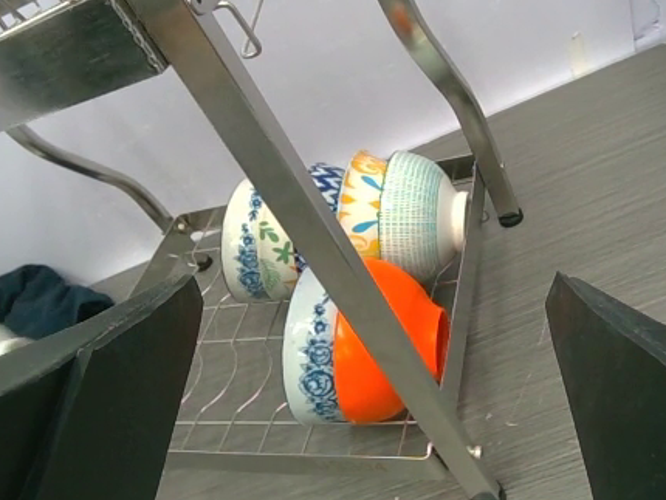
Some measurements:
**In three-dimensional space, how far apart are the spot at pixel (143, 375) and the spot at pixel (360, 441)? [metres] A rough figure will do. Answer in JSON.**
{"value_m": 0.38}

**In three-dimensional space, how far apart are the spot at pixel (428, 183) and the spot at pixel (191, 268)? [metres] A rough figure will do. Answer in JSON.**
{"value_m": 0.40}

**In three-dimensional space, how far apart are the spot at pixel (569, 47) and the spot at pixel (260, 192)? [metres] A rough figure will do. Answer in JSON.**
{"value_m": 0.56}

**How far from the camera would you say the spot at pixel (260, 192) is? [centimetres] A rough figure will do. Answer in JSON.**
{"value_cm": 23}

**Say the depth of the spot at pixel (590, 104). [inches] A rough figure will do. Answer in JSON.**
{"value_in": 24}

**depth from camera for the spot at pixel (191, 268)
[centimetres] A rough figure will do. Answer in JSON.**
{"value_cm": 76}

